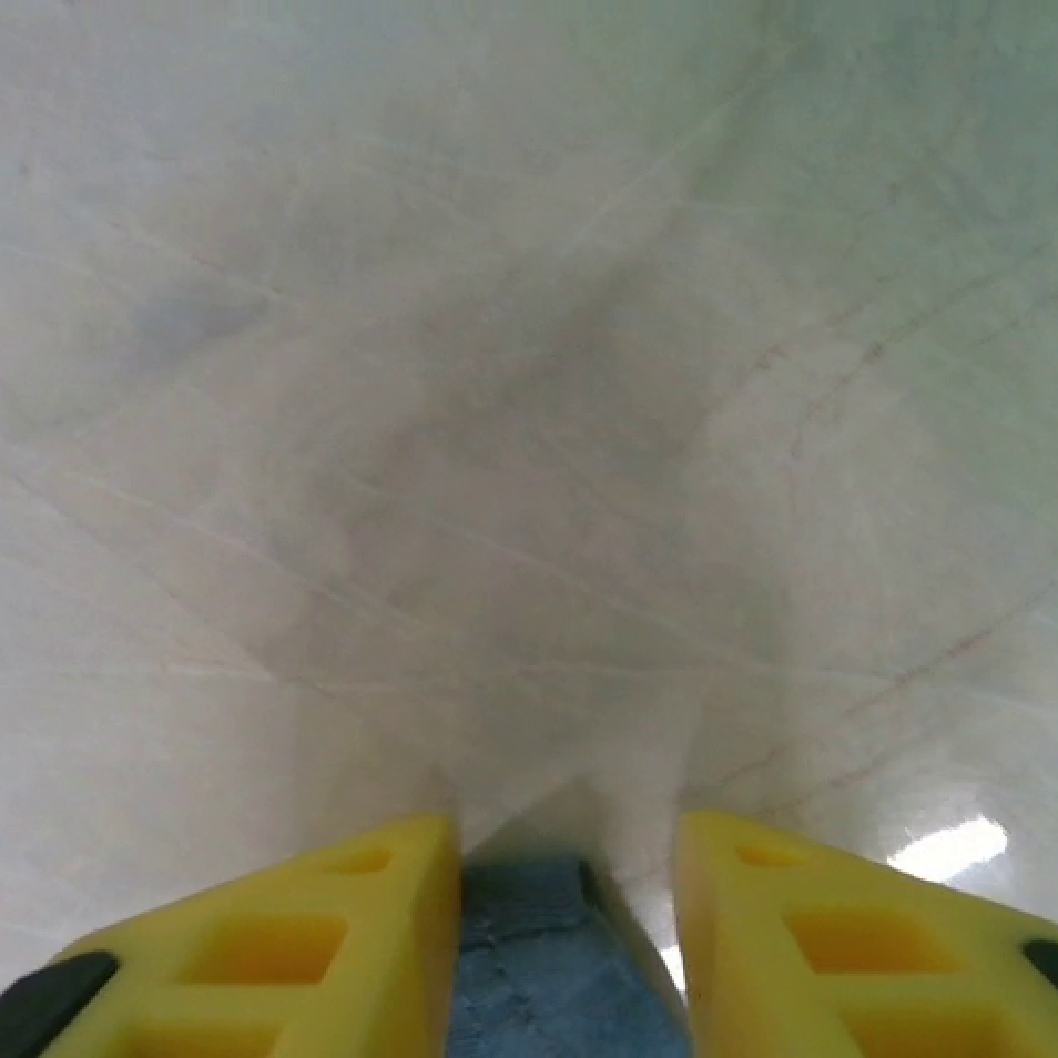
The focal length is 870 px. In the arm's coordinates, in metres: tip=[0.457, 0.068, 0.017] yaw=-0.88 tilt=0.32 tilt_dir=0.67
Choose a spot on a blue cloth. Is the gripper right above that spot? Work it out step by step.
Blue cloth: pixel (551, 985)
Going straight down, the gripper lands at: (562, 849)
Error right in the picture ≈ -0.001 m
Error up in the picture ≈ -0.014 m
Picture right, in the arm's axes = (cos(yaw), sin(yaw)) = (cos(-0.88), sin(-0.88)) = (0.637, -0.771)
Picture up, in the arm's axes = (-sin(yaw), cos(yaw)) = (0.771, 0.637)
Move = error right * picture right + error up * picture up = -0.001 * (0.637, -0.771) + (-0.014) * (0.771, 0.637) = (-0.011, -0.008) m
Target = tip + move = (0.457, 0.068) + (-0.011, -0.008) = (0.446, 0.060) m
Length of the move = sqrt((-0.011)^2 + (-0.008)^2) = 0.014 m
Lined up (within 0.02 m)? 0.014 < 0.02, so yes
